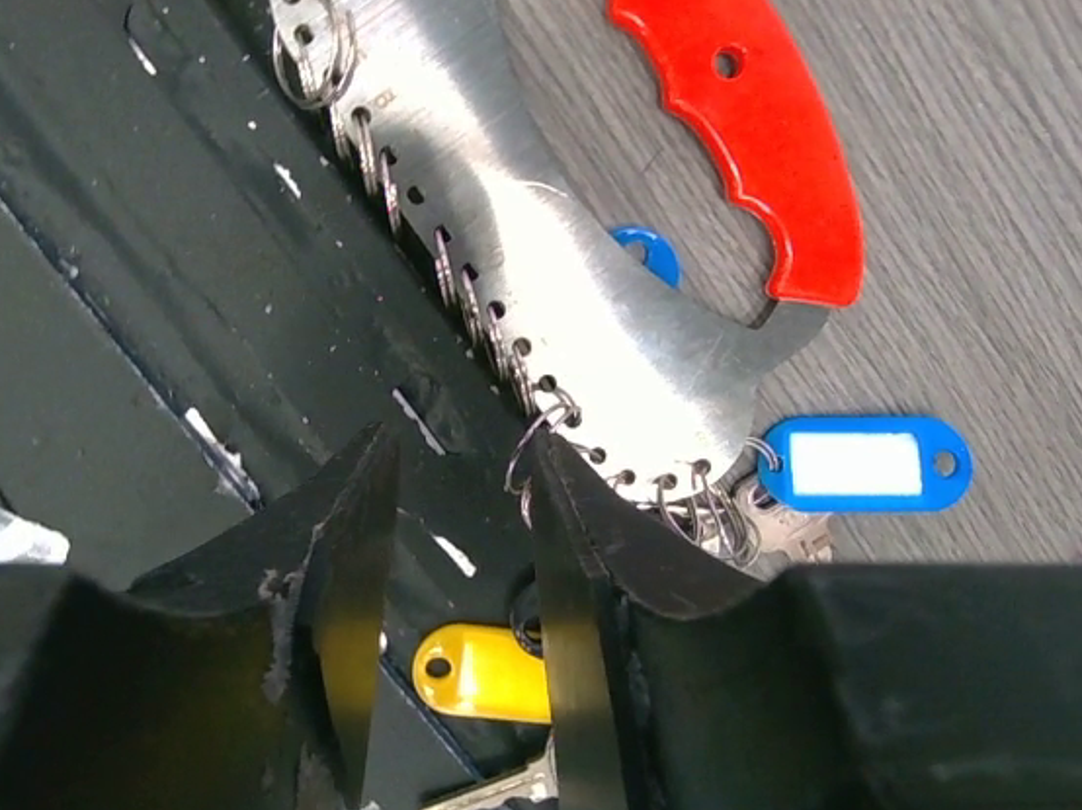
Input: Actual length of the blue tag near [844, 465], please.
Output: 0.050m
Input: Not the pixel distance, the real one: how far is the yellow-tagged key near [469, 670] from the blue tag near [844, 465]?
Output: 0.099m
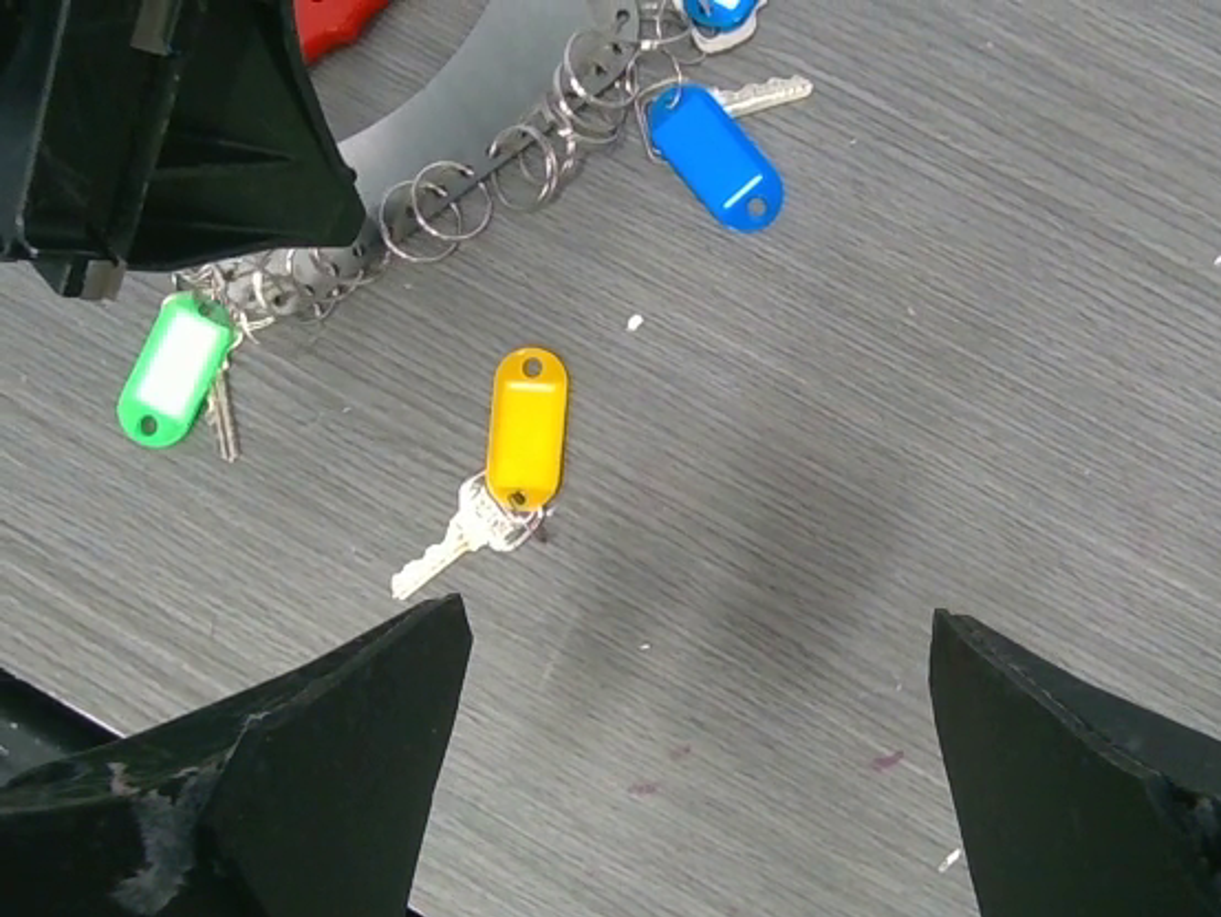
Input: Actual length of the blue-tagged key near [697, 137], please.
Output: 0.049m
Input: Not the pixel distance, the real one: how far is the silver key near [772, 93] from the blue-tagged key near [697, 137]?
Output: 0.026m
